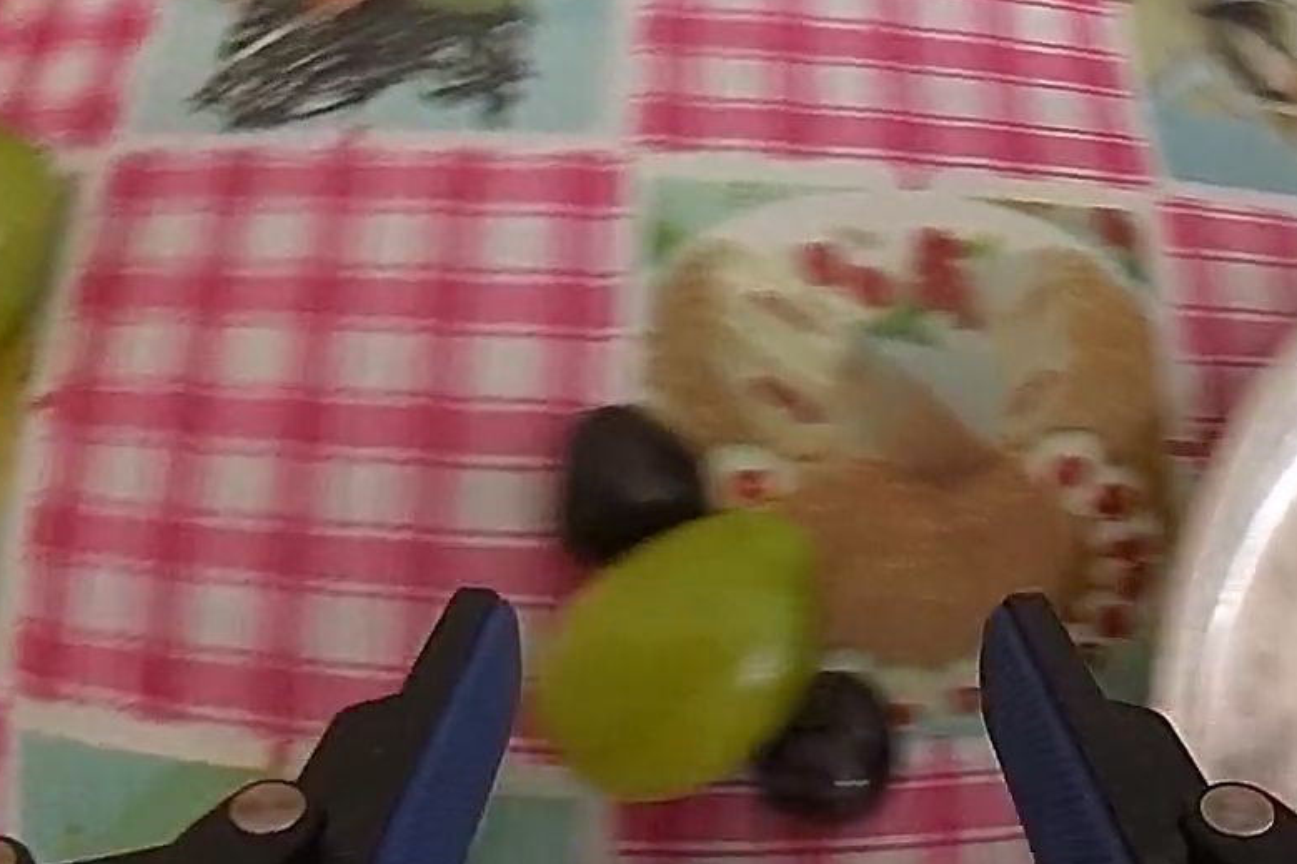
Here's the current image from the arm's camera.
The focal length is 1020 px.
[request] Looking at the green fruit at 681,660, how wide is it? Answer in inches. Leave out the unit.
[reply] 1.4
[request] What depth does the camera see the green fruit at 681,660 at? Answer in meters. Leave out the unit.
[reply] 0.146
